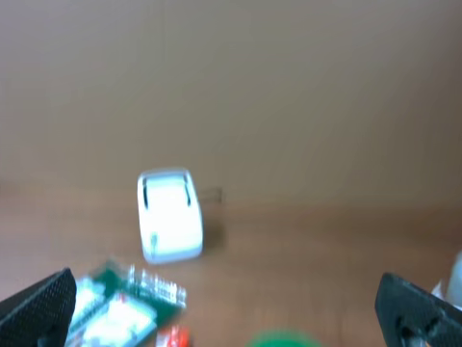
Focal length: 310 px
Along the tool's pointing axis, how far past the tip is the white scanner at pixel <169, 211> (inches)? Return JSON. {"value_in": 12.7}
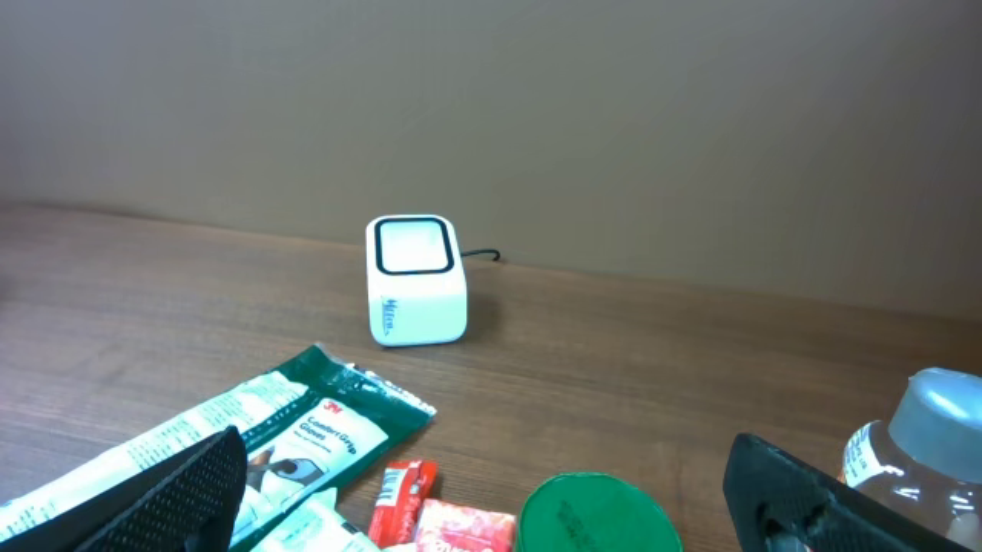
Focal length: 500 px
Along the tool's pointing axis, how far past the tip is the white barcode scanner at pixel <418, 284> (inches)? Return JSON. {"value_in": 13.0}
